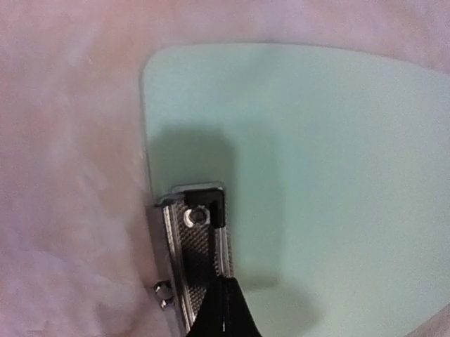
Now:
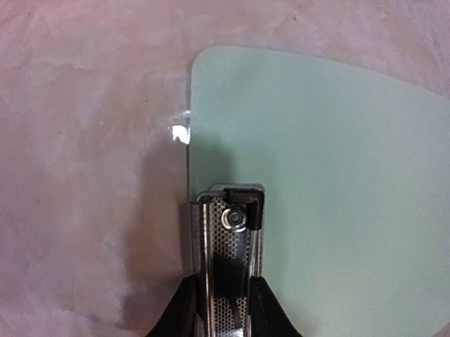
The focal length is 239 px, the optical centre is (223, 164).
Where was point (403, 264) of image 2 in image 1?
[392, 229]
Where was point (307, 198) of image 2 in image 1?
[284, 140]
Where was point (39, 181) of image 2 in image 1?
[30, 121]
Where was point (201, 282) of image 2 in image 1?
on the gripper
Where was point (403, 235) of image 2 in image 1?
[392, 196]
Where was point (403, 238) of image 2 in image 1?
[392, 199]
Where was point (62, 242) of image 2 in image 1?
[46, 179]
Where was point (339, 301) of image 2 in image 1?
[322, 260]
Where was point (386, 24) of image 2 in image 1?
out of view
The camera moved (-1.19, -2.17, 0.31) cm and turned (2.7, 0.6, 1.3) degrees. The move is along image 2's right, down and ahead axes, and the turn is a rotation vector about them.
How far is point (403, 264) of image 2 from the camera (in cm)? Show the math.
In image 1: (392, 229)
Lens distortion: too large to triangulate
Depth ≈ 11.7 cm
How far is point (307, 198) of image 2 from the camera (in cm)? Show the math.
In image 1: (284, 140)
Lens distortion: too large to triangulate
Depth ≈ 10.3 cm
